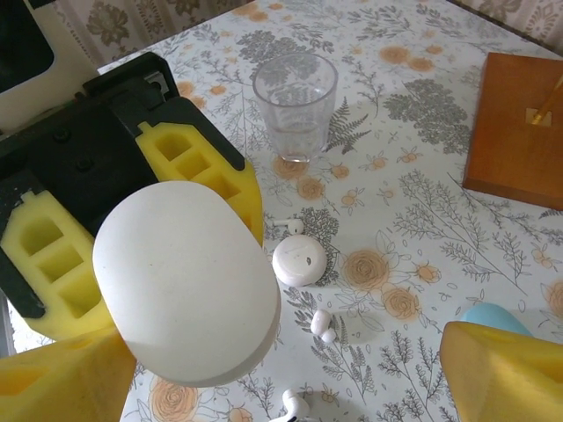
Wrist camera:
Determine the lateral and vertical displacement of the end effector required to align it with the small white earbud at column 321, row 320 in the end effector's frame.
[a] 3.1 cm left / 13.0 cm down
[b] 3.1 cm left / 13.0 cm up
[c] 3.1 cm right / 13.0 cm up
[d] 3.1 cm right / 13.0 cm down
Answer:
d
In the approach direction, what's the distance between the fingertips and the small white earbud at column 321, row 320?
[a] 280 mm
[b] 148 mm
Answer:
b
